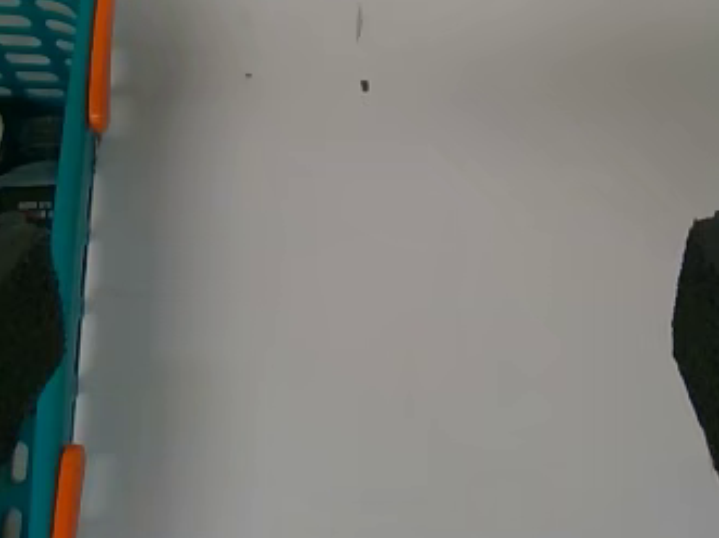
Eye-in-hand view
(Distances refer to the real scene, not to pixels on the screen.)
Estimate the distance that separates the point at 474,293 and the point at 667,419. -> Approximately 10 centimeters.
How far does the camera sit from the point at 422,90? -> Approximately 42 centimeters.
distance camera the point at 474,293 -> Approximately 40 centimeters.
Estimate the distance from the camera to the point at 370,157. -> Approximately 42 centimeters.
